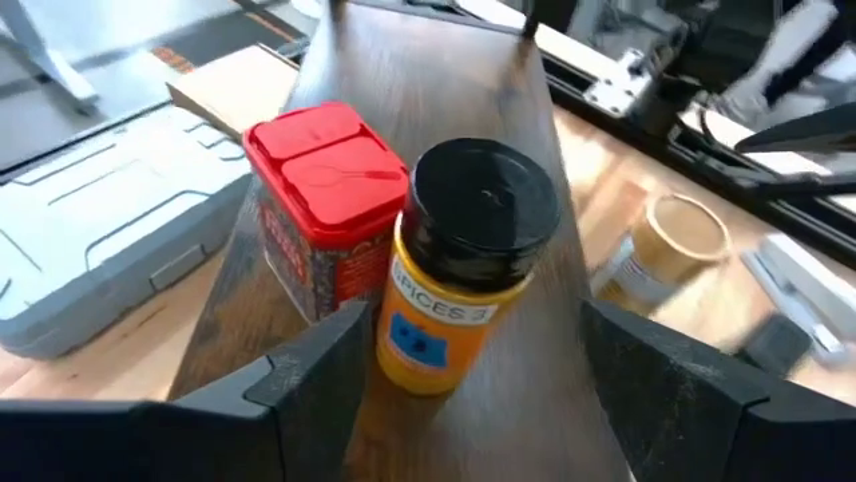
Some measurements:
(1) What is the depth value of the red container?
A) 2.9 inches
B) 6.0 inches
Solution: B)
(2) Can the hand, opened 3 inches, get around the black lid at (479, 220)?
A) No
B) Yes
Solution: B)
